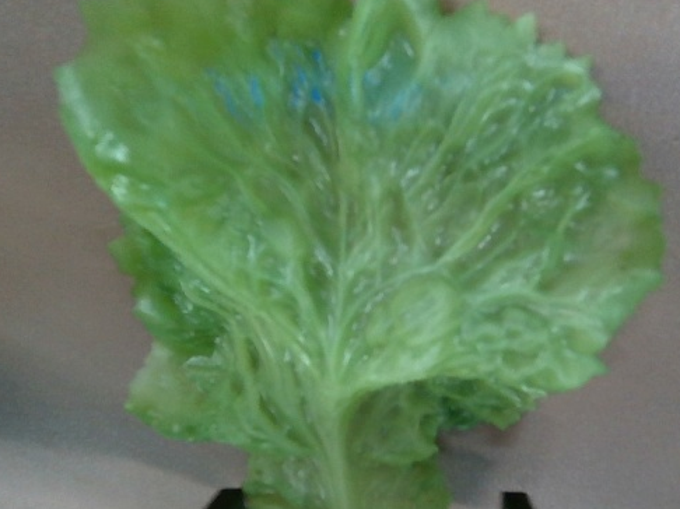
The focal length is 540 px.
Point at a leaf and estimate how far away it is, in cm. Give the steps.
Location: (354, 285)
Edges: (65, 66), (530, 409)
Span in pixels = √((530 - 65)² + (409 - 66)²) = 578 px
Physical span ≈ 11.7 cm
Distance from the camera = focal length · physical span / span in pixels = 540 · 11.7 / 578 = 10.9 cm
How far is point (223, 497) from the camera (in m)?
0.145
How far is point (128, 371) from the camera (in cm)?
15.2
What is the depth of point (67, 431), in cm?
16.7
